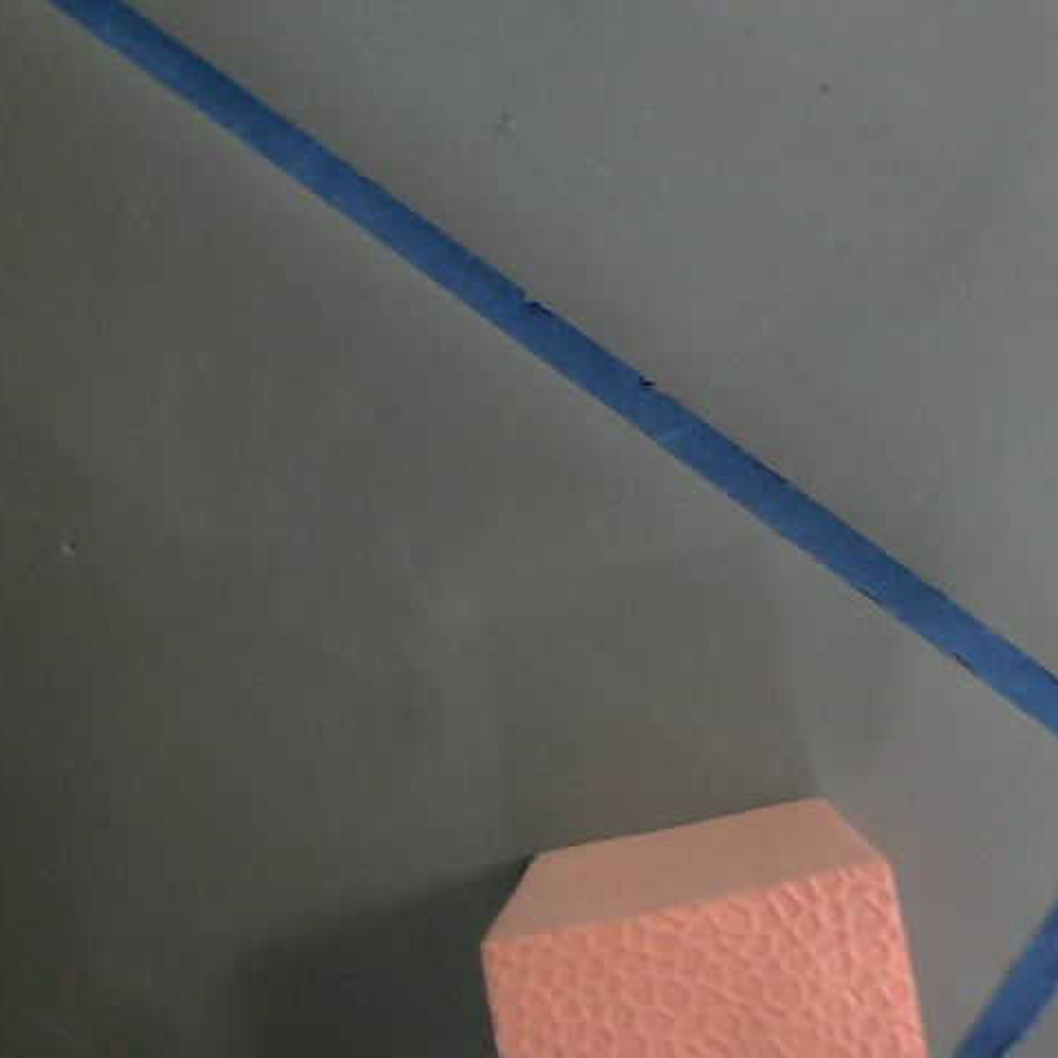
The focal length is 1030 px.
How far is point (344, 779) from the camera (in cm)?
20.8
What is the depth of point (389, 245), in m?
0.221
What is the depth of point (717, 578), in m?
0.213
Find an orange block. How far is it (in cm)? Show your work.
Position in the image: (735, 935)
Edges: (492, 929), (900, 929)
Span in the image = 900 - 492 = 408 px
Actual span ≈ 5.9 cm
Distance from the camera = focal length × actual span / span in the image = 1030 × 5.9 / 408 = 14.9 cm
